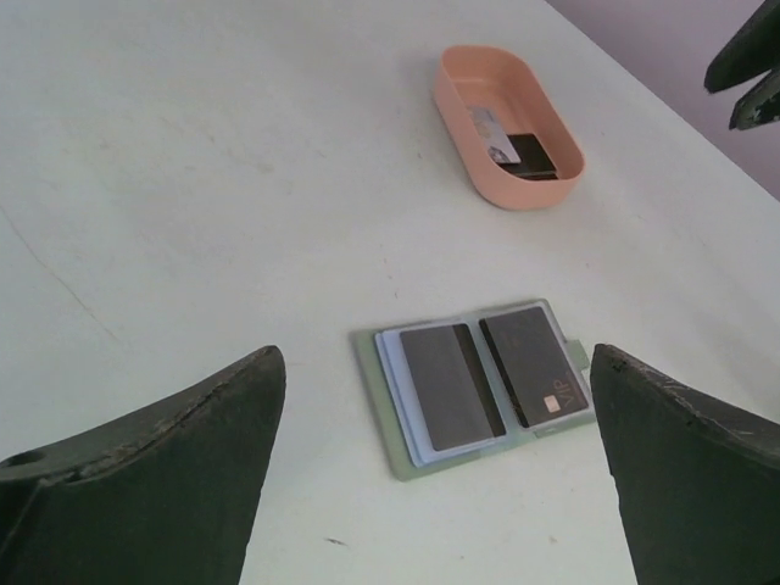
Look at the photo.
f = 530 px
Operator: Which side edge of the frame is the VIP card at [536, 367] farthest from: right or left?
Robot: Left
Operator: Suppose the photo is turned upside down. Does the VIP card at [536, 367] end up nearer the bottom than the black card at [523, 154]?
Robot: No
